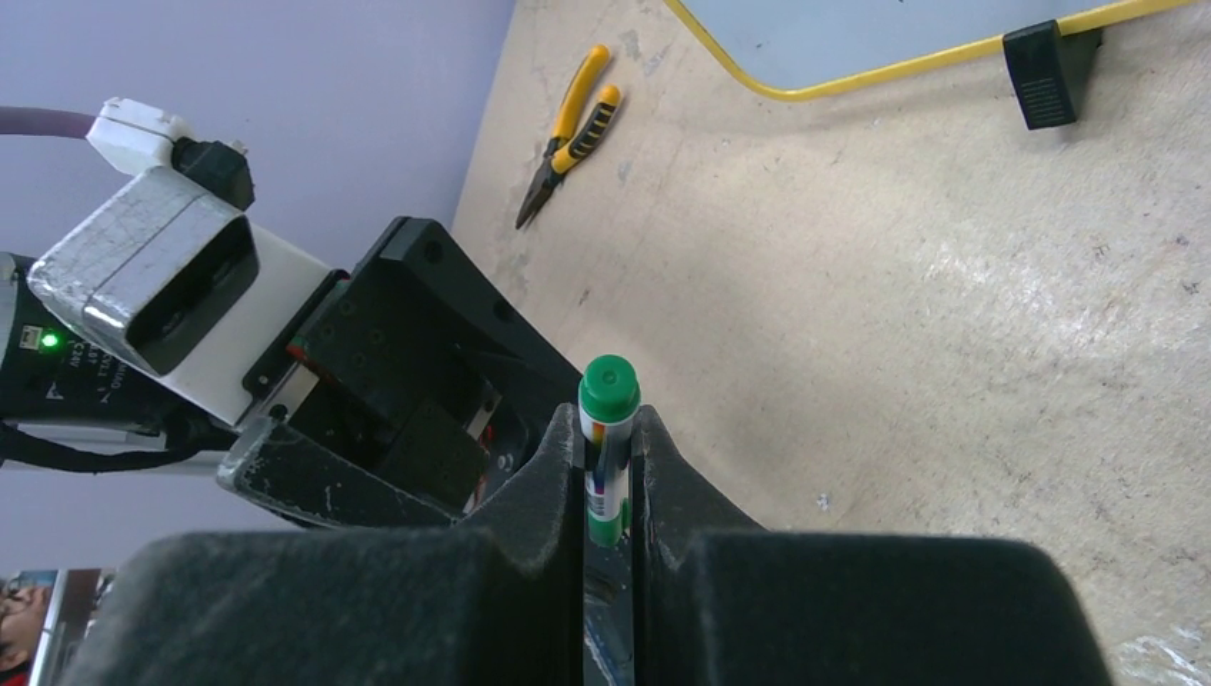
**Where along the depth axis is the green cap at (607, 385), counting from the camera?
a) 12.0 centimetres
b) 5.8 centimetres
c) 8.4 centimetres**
a) 12.0 centimetres

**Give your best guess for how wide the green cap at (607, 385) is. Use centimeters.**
1.2 centimetres.

